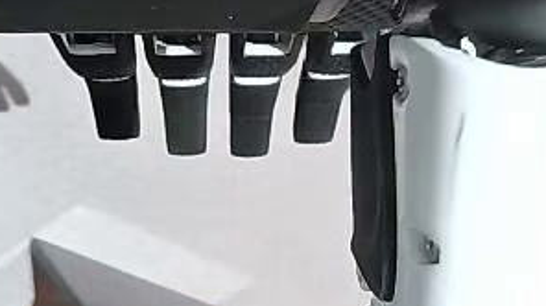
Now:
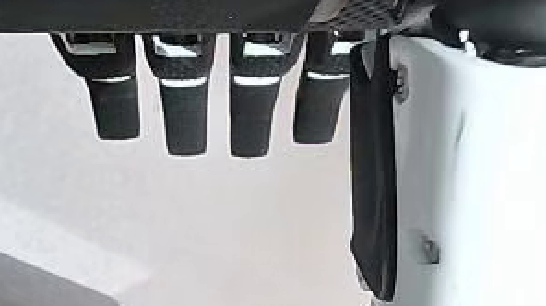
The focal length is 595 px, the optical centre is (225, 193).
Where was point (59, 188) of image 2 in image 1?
[162, 200]
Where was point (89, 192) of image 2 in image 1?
[189, 202]
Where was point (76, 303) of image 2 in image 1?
out of view
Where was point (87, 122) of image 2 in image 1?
hidden
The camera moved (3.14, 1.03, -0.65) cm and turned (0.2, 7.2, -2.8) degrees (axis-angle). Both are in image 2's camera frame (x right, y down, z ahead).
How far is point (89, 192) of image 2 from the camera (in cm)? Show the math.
Same point in image 1: (189, 202)
Lens distortion: small
With the camera's turn undone = (189, 202) rotated by (-0.2, -7.2, 2.8) degrees = (113, 201)
Parallax in x = 113 - 89 = 24 px
Pixels from centre = 113 - 225 = -112 px
Depth = (focal length * move right - pixels from centre * move ahead) / parallax = (595 * 3.14 - (-112) * (-0.65)) / 24 = (1868.3 - 72.8) / 24 = 1795.5 / 24 = 74.8 cm
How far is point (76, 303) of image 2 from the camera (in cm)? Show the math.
Same point in image 1: out of view, so can't triangulate
Depth: about 65.4 cm
